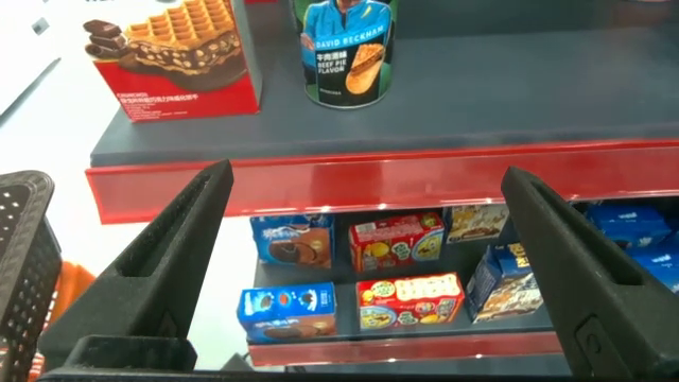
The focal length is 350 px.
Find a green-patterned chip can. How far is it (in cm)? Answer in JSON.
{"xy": [344, 48], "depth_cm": 21.5}
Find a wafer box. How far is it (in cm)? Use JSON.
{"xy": [175, 53], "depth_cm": 20.8}
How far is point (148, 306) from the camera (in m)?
0.072
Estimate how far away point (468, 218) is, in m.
0.566
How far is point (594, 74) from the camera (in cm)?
26.6
